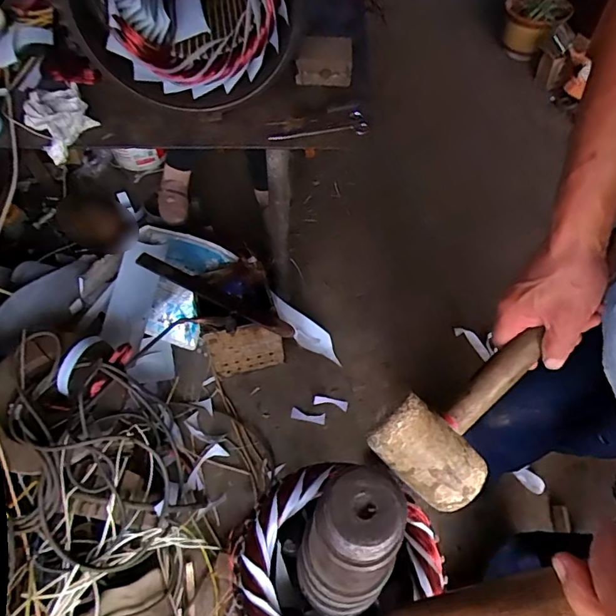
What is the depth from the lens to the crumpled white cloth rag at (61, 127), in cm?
91.6
